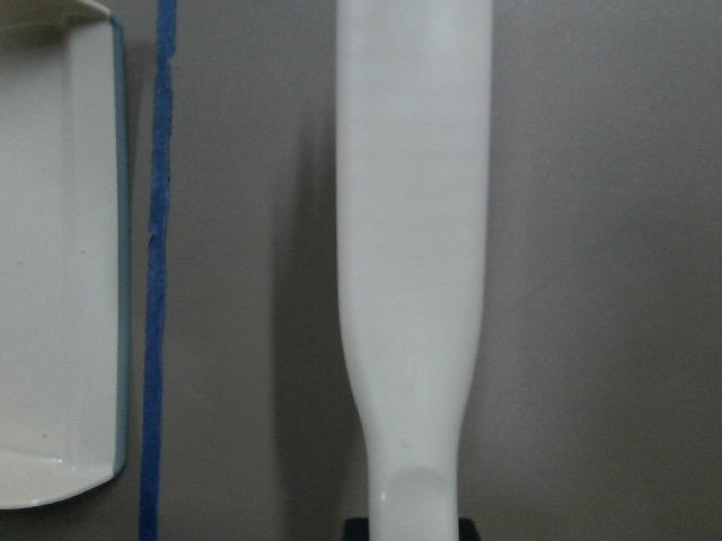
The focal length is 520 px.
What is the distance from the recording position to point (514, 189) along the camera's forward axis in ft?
0.83

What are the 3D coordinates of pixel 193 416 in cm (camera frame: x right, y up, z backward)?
(-8.6, -7.5, -26.6)

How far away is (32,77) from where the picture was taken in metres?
0.26

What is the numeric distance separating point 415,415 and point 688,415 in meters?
0.20

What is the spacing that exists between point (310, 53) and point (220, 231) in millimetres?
98

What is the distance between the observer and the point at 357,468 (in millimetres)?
262

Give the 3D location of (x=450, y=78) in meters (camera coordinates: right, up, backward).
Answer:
(0.021, 0.044, -0.121)

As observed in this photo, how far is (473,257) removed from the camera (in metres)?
0.13

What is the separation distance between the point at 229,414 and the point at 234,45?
18.4cm

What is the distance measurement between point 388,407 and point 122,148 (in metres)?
0.21

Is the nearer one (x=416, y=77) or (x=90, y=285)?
(x=416, y=77)

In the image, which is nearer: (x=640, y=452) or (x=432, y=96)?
(x=432, y=96)

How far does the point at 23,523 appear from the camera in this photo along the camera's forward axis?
10.68 inches

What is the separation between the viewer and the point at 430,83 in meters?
0.12

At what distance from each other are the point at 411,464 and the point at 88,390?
0.21 meters

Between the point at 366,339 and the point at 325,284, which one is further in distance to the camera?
the point at 325,284

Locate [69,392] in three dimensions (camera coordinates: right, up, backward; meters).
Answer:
(-0.150, -0.063, -0.266)

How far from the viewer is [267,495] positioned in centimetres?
26.5

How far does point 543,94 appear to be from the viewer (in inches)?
9.87

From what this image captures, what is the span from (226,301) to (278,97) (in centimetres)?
10.4

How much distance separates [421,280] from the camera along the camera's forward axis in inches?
4.89
